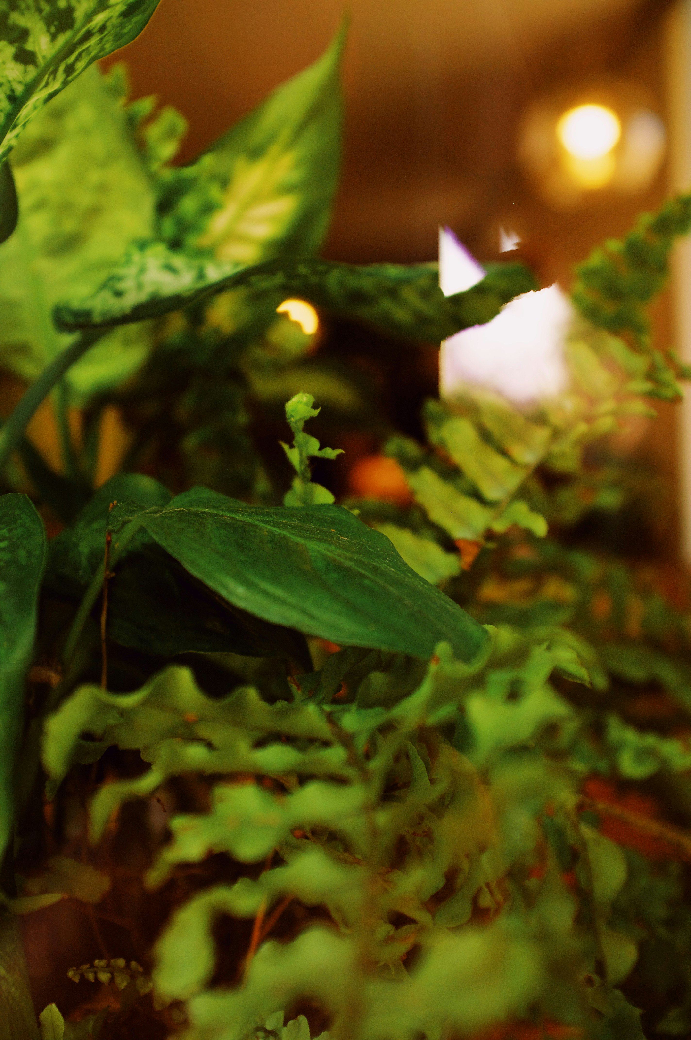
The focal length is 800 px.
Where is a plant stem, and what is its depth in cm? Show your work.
Pixel: (96, 591)
Edges: (62, 662), (133, 520)
Span in the image = sqrt((133 - 62)**2 + (662 - 520)**2) = 159 px
Real span ~ 6.0 cm
Distance = focal length * real span / span in the image = 800 * 6.0 / 159 = 30.2 cm
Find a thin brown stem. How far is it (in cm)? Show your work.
Pixel: (105, 615)
Edges: (103, 687), (107, 532)
Span in the image = sqrt((107 - 103)**2 + (687 - 532)**2) = 155 px
Real span ~ 5.8 cm
Distance = focal length * real span / span in the image = 800 * 5.8 / 155 = 29.9 cm
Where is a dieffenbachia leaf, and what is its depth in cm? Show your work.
Pixel: (304, 280)
Edges: (58, 305), (529, 288)
Span in the image = sqrt((529 - 58)**2 + (305 - 288)**2) = 471 px
Real span ~ 21.5 cm
Distance = focal length * real span / span in the image = 800 * 21.5 / 471 = 36.5 cm
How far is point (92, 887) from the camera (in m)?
0.318
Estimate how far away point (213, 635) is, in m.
0.303
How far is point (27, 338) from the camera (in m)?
0.490
